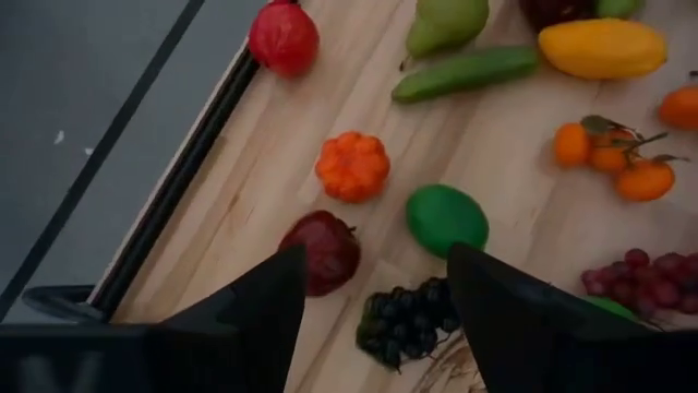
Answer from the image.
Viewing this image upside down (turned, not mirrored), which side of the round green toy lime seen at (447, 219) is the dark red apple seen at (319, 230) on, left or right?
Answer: right
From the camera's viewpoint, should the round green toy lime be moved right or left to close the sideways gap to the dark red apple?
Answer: left
